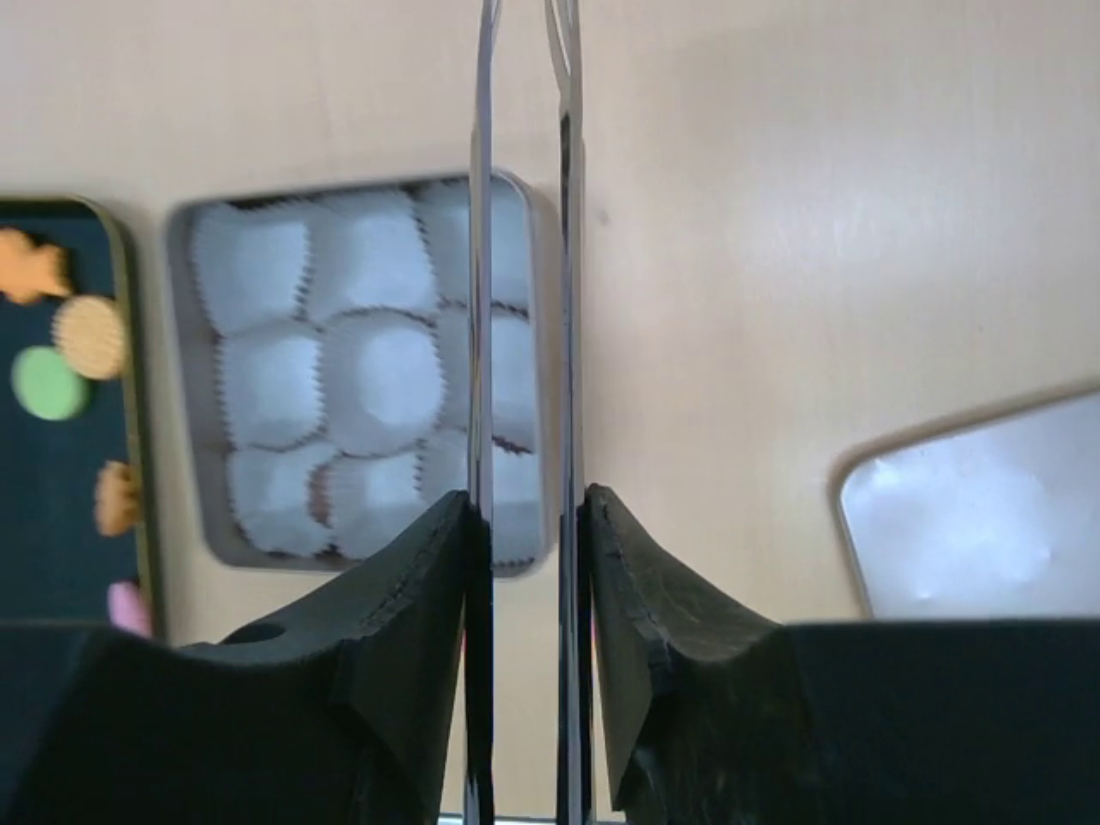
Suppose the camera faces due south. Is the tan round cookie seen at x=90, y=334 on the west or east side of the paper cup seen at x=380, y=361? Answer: East
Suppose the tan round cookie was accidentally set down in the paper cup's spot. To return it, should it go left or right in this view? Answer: Left
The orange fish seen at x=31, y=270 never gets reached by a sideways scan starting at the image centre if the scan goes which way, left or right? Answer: Right
